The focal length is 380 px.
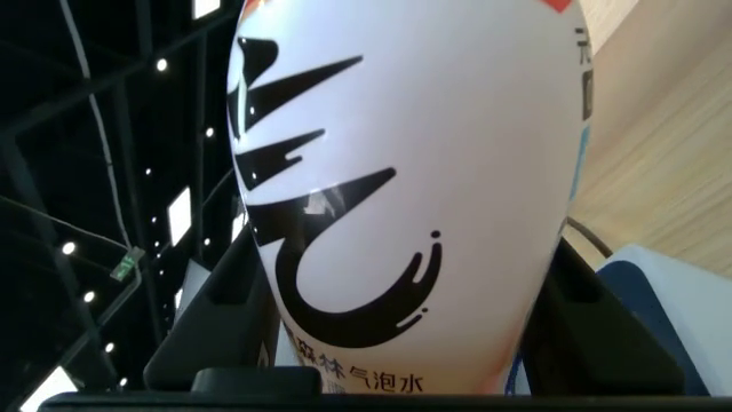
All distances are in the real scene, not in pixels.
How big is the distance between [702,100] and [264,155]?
0.270 m

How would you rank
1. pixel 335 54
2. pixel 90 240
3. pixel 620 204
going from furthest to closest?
pixel 90 240 > pixel 620 204 > pixel 335 54

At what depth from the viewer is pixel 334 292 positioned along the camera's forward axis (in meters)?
0.071

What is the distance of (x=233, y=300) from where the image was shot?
3.42 inches

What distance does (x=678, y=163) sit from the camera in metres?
0.219

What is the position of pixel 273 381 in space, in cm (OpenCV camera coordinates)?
(-1.5, 2.9, 6.2)

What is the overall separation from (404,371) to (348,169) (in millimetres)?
44

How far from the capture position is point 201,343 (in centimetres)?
7.4

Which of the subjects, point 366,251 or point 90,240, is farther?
point 90,240

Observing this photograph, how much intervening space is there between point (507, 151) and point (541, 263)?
25mm

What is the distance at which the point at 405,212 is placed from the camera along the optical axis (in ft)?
0.207

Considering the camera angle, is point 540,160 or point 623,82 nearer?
point 540,160

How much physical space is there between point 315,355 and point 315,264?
24mm

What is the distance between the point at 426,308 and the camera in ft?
0.230

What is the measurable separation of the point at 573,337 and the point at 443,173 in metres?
0.043

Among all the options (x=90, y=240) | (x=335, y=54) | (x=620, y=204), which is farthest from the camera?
(x=90, y=240)

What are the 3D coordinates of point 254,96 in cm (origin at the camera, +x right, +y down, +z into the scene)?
(-1.8, -1.9, 6.4)

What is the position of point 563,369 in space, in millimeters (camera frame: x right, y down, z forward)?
(40, 32, 75)

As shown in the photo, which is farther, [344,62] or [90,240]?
[90,240]

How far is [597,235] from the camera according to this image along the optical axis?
26.4 cm

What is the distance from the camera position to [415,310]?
70mm

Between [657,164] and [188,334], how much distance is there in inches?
10.86

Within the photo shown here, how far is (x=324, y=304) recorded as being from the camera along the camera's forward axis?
0.239ft
